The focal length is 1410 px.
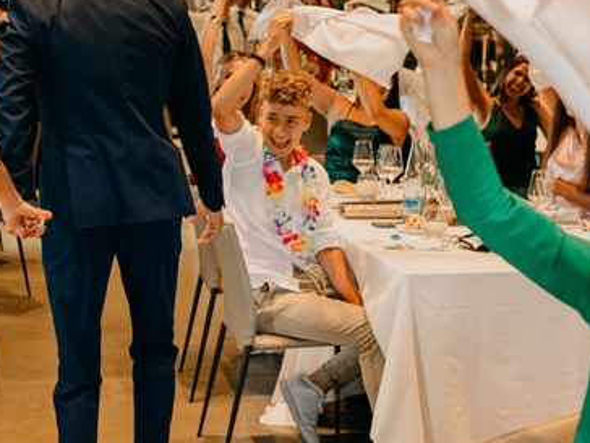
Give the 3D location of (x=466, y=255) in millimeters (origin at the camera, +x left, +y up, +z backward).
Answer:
(-507, -101, -4232)

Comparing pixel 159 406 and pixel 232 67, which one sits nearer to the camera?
pixel 159 406

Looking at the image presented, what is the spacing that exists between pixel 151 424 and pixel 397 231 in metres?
1.38

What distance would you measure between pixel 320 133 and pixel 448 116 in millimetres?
6477

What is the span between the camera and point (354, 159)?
5363 millimetres

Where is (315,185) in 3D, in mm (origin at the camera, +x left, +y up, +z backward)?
(-67, 119, -4707)

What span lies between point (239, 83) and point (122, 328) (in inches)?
92.9

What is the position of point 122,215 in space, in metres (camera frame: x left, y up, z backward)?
(0.42, 0.02, -3.44)

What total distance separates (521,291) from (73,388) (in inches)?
51.3

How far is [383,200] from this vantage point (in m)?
5.34

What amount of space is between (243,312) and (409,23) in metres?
2.61

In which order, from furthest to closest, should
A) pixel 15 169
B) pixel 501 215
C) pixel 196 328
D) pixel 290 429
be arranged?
pixel 196 328 > pixel 290 429 > pixel 15 169 > pixel 501 215

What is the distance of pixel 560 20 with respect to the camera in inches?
62.1

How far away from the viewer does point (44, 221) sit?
3276mm

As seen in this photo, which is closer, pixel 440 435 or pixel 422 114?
pixel 440 435

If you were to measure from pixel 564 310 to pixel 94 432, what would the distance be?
138 centimetres

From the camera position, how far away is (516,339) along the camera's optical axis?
4.03 metres

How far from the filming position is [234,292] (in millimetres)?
4395

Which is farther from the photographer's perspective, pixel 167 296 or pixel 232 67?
pixel 232 67

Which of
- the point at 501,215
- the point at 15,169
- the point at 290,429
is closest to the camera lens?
the point at 501,215

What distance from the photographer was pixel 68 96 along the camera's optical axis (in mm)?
3429

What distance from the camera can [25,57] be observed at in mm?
3409

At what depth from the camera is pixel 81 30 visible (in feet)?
11.2
